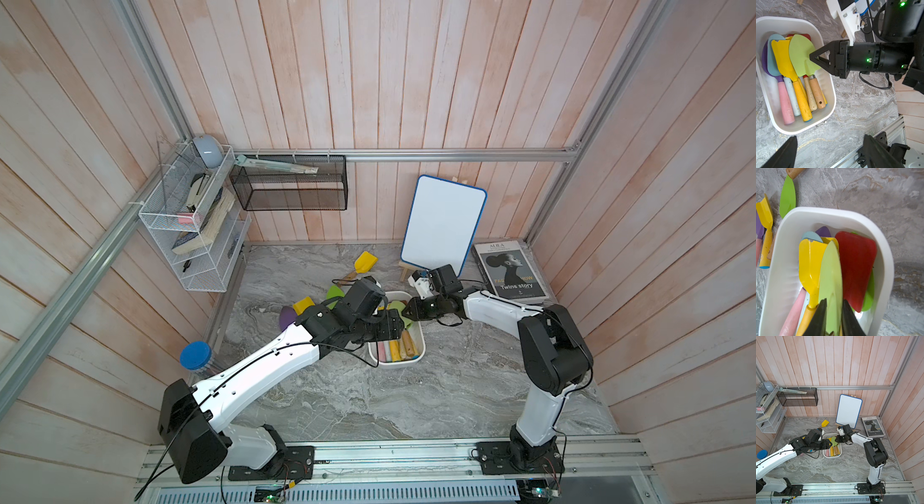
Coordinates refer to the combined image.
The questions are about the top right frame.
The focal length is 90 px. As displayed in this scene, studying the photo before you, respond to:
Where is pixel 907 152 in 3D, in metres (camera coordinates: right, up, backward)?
(0.226, -0.216, -0.338)

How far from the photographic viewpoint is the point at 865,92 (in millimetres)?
440

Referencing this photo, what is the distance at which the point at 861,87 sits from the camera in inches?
16.74

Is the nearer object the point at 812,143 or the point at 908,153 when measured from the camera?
the point at 812,143

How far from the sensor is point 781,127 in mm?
187

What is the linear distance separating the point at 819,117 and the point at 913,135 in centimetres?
65.0

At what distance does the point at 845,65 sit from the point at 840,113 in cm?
22.2

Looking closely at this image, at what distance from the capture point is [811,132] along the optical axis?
280mm

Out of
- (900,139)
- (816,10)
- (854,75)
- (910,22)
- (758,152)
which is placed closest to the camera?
(910,22)

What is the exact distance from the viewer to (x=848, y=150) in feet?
1.176

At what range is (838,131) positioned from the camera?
0.339 m

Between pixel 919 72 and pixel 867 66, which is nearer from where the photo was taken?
pixel 919 72

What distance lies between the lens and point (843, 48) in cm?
16.6

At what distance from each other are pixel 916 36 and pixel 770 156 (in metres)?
0.365

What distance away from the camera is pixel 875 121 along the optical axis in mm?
468

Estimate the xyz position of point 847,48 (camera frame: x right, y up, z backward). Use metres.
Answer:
(0.013, 0.059, -0.172)

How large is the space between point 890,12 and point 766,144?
13.58 inches
